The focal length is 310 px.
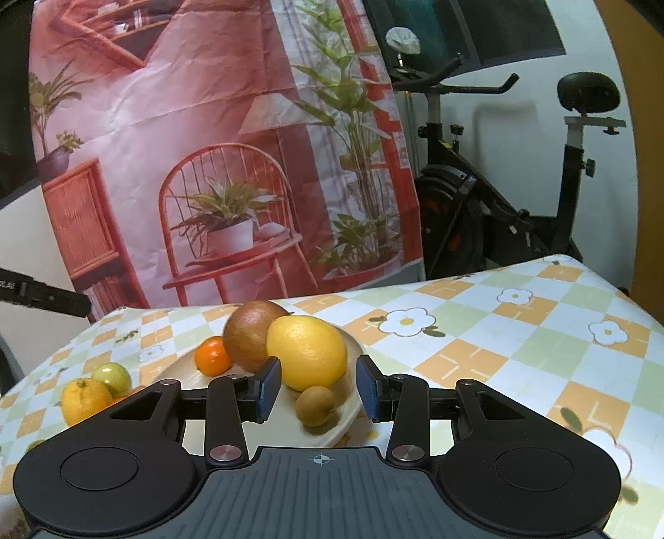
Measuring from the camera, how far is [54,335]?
0.763 meters

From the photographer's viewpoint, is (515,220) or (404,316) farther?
(515,220)

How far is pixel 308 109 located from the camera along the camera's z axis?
0.940 m

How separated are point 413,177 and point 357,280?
0.537 m

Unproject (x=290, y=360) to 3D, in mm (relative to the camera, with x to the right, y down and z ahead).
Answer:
(-19, 52, 221)

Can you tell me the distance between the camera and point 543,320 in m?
0.237

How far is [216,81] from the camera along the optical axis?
786 mm

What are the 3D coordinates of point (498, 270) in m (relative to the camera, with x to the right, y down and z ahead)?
(0.244, -0.025, 0.365)

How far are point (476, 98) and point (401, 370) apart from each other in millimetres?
1427

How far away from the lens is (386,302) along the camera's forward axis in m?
0.367

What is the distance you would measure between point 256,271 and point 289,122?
52.0cm

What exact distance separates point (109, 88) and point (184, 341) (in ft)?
2.848

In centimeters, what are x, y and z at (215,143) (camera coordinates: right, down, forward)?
(-31.6, -45.1, 84.7)

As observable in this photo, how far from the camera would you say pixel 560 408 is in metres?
0.144

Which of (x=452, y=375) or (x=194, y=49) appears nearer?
(x=452, y=375)

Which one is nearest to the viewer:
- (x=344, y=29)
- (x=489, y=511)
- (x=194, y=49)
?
(x=489, y=511)

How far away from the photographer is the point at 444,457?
2.07 inches

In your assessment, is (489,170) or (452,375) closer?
(452,375)

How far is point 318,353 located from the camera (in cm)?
21.8

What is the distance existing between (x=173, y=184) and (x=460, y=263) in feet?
3.707

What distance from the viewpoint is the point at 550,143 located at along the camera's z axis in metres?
0.853

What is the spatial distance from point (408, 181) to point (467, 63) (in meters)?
0.785

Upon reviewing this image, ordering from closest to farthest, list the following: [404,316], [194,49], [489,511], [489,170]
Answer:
[489,511] → [404,316] → [194,49] → [489,170]
